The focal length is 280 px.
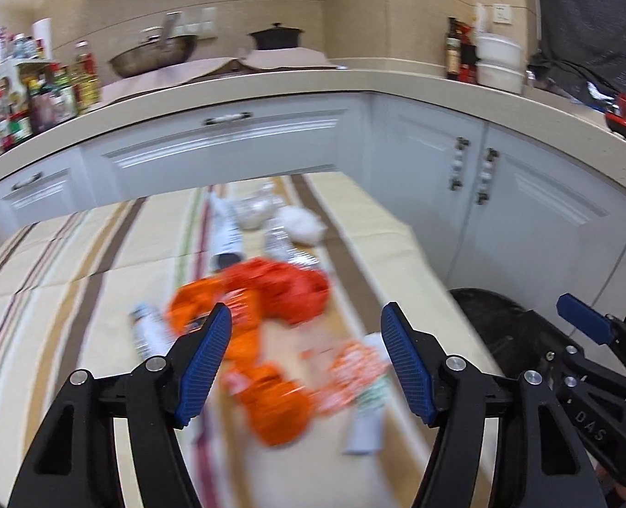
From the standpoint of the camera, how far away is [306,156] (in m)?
0.763

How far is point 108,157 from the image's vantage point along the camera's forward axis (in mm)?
536

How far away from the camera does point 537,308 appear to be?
1.372 ft

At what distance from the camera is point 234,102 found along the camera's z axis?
595 millimetres

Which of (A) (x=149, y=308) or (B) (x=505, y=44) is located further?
(B) (x=505, y=44)

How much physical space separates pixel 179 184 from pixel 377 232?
1.823ft

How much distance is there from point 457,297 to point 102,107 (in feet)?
2.894

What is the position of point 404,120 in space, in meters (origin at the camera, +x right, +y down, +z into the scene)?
(0.237, -0.339, 0.643)

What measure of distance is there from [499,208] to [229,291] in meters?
0.512

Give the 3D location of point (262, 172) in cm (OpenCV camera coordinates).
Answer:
(-13.6, -21.9, 73.6)

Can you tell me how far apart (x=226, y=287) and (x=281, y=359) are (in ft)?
0.221

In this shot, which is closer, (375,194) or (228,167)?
(228,167)

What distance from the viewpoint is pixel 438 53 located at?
76.4 cm

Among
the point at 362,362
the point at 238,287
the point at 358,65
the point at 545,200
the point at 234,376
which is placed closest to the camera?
the point at 234,376

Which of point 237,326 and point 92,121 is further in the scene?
point 92,121

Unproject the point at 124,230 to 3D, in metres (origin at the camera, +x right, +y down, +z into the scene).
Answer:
(-0.281, -0.032, 0.355)

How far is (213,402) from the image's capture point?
0.169 meters

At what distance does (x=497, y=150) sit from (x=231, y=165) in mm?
620

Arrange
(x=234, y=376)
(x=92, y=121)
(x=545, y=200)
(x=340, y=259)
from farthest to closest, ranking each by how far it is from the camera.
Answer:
(x=92, y=121) → (x=545, y=200) → (x=340, y=259) → (x=234, y=376)

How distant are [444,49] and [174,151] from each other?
3.225ft

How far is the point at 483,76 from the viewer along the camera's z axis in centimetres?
68.0

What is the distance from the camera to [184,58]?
65.5cm

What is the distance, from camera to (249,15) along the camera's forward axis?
0.853 metres
